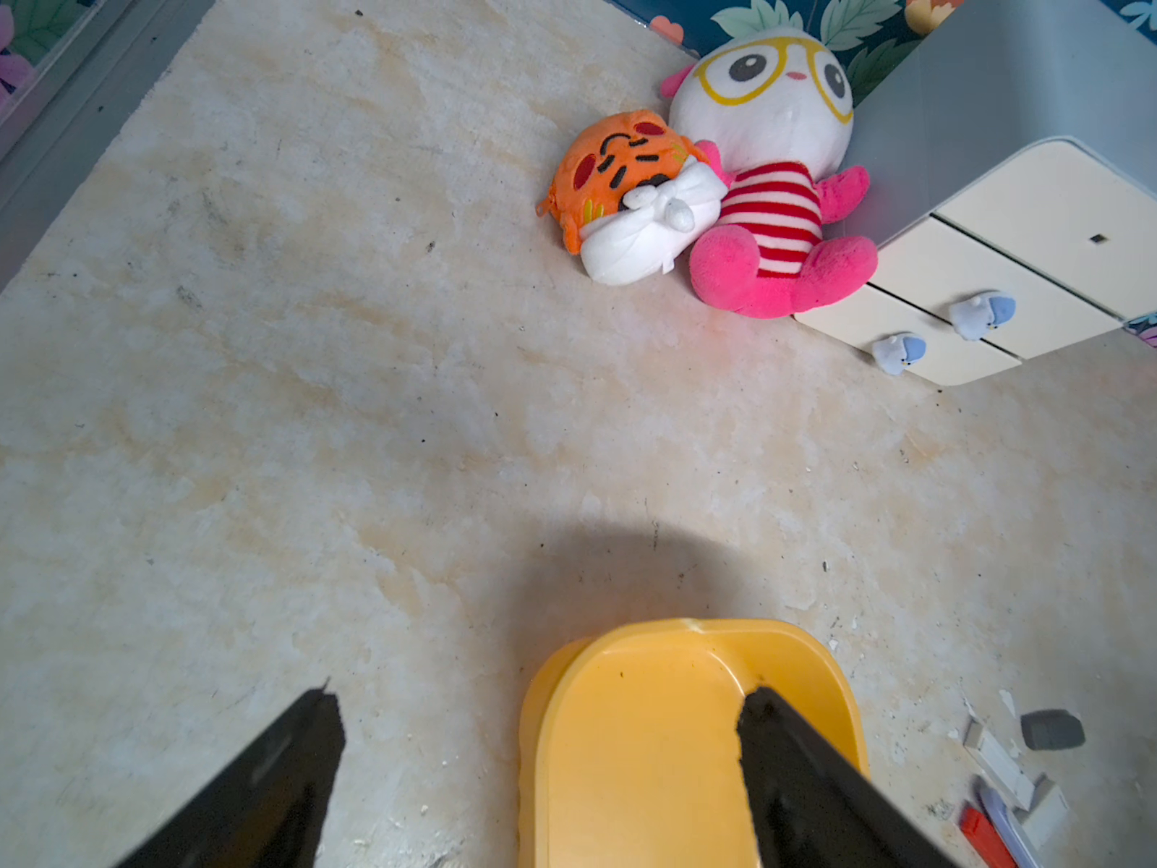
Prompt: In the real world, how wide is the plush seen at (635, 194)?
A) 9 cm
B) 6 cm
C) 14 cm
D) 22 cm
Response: A) 9 cm

